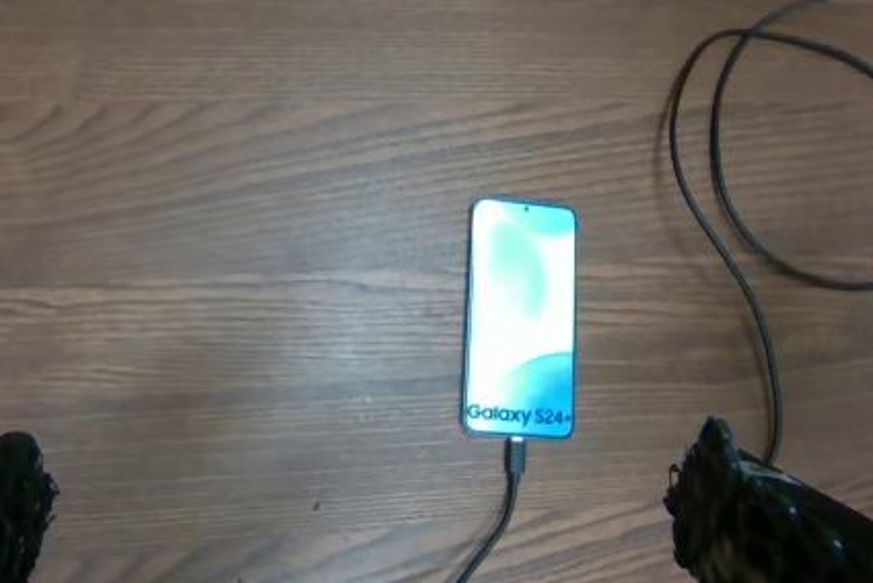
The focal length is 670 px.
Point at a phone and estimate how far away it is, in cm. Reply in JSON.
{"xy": [521, 340], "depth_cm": 44.9}
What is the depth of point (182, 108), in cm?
45.5
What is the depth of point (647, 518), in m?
0.45
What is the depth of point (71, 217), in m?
0.43
